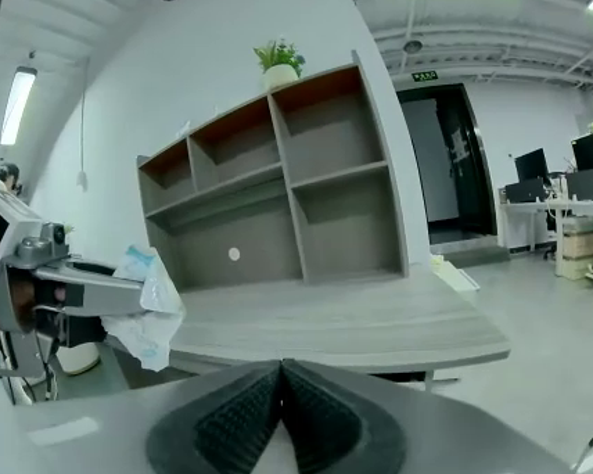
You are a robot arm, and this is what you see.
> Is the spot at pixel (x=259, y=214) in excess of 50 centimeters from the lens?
yes
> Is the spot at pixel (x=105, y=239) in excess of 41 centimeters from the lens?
yes
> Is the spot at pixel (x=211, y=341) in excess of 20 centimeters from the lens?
yes
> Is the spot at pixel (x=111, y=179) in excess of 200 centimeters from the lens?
no
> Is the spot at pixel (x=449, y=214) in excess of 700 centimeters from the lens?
no
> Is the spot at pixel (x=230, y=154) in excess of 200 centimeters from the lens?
no
